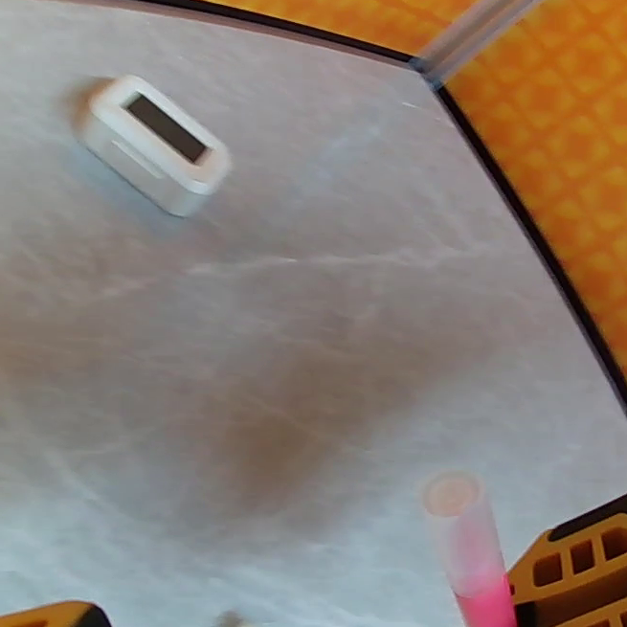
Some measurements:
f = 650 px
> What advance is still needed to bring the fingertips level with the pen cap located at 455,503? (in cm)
4.3 centimetres
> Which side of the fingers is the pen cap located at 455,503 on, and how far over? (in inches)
Right by 1.1 inches
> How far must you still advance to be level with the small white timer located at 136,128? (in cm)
28.5 centimetres
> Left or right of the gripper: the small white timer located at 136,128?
Left
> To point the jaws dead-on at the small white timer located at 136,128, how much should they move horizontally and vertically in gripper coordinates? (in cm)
Left by 10.7 centimetres / up by 2.6 centimetres
